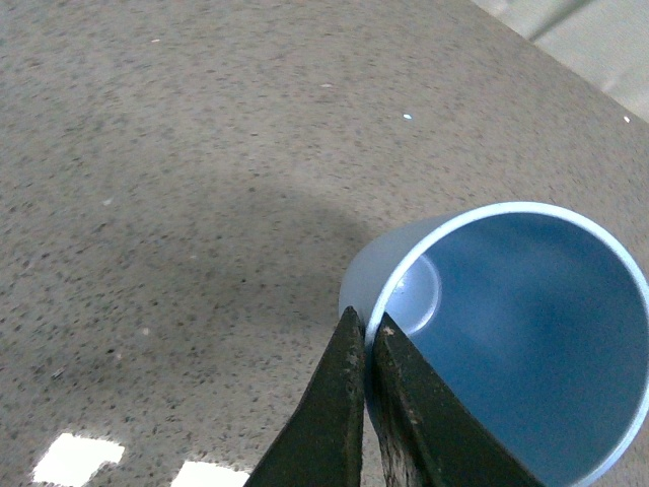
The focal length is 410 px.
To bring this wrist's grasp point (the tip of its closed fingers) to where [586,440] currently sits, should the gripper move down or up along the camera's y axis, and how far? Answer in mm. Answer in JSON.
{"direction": "down", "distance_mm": 28}

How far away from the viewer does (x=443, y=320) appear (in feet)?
0.595

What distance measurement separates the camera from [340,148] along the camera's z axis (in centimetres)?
26.2

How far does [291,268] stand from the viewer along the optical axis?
23.0 cm

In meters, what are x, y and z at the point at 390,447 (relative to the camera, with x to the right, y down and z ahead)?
(0.012, 0.036, 0.074)

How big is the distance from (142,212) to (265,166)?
7.3 centimetres

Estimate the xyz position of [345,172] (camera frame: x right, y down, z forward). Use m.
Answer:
(0.013, -0.049, 0.259)

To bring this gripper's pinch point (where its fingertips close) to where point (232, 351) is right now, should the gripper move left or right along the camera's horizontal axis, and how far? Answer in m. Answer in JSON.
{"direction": "left", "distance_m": 0.056}

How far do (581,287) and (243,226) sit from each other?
0.535 ft

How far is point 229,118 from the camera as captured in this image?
0.778 feet

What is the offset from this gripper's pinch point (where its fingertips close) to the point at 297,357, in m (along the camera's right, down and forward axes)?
(-0.023, 0.037, 0.118)

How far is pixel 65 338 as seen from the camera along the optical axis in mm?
181

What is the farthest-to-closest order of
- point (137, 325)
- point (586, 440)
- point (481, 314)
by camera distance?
point (137, 325) > point (481, 314) > point (586, 440)

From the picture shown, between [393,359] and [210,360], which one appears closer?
[393,359]

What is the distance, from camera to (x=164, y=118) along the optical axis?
222 millimetres

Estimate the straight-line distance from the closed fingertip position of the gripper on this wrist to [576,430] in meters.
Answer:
0.066

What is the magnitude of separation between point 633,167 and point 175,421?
17.64 inches

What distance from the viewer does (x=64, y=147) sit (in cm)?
19.9

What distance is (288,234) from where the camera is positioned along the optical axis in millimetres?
234

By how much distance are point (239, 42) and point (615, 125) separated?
1.204 ft

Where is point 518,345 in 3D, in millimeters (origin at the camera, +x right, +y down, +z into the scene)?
(69, 34, 143)

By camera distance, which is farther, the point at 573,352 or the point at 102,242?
the point at 102,242

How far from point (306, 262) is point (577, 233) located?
0.505 ft

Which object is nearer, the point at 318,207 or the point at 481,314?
the point at 481,314

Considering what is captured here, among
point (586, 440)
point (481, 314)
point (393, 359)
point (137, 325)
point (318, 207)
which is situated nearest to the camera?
point (393, 359)

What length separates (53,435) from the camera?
172 millimetres

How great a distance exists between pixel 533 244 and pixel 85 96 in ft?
0.725
